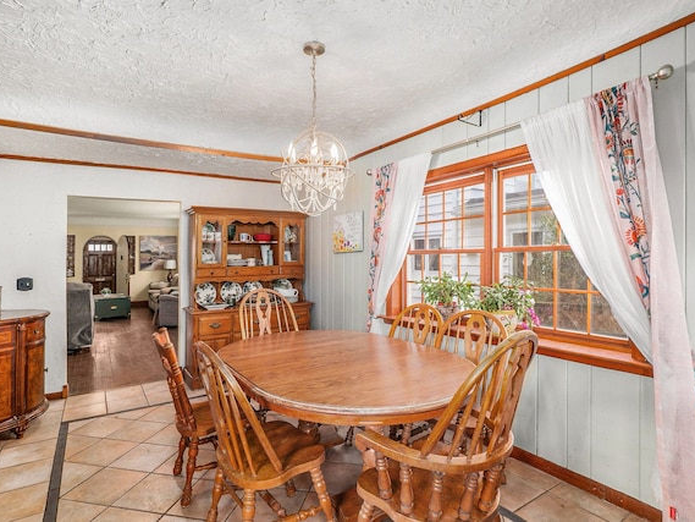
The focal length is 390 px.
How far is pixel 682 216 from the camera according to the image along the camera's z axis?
1.89m

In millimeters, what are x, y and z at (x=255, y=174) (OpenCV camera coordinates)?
(-1069, -1007, 4552)

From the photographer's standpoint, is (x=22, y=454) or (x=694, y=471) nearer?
(x=694, y=471)

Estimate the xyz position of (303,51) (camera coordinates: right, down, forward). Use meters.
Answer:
(-0.25, -1.19, 2.24)

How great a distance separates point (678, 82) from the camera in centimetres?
189

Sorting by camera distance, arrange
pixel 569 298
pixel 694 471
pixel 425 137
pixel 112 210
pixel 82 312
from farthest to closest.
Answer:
pixel 112 210 → pixel 82 312 → pixel 425 137 → pixel 569 298 → pixel 694 471

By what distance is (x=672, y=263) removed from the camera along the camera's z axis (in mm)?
1858

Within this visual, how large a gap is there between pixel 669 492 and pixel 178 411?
2365mm

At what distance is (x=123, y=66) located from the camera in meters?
2.36

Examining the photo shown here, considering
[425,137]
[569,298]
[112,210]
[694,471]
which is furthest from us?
[112,210]

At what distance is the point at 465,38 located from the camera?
84.4 inches

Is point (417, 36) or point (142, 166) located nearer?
point (417, 36)

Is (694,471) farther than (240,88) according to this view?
No

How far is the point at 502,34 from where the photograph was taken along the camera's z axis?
2.11 metres

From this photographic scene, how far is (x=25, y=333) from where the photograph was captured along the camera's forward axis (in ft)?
9.65

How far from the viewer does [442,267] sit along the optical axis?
3.35 metres

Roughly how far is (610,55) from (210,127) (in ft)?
9.59

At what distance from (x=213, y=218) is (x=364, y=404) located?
3.26 metres

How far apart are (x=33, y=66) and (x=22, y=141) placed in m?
1.18

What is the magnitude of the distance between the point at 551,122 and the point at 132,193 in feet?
12.8

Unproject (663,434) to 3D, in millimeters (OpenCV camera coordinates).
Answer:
(1425, 783, 1821)

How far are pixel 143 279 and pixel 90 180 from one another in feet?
22.6

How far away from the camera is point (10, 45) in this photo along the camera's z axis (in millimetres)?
2094
